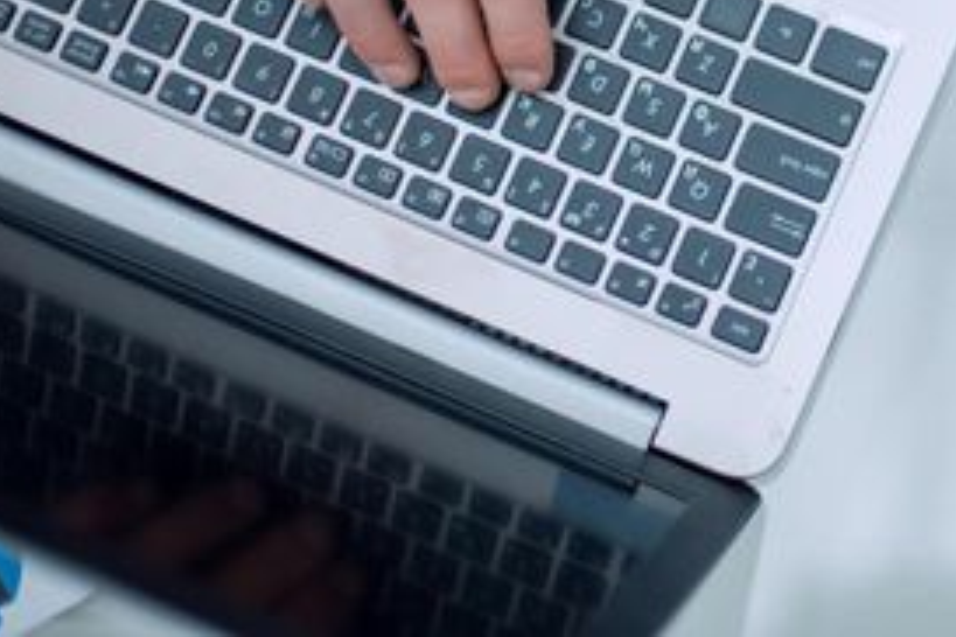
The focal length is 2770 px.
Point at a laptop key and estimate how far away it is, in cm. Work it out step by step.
Position in the image: (796, 103)
Endpoints: (737, 78), (856, 127)
Size in pixels = √((856 − 737)² + (127 − 78)²) = 129 px
Actual size ≈ 4.0 cm
Depth = focal length × actual size ÷ size in pixels = 2770 × 4.0 ÷ 129 = 85.9 cm
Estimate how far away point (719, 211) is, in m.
0.86
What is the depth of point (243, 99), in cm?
86.8
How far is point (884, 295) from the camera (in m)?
0.90
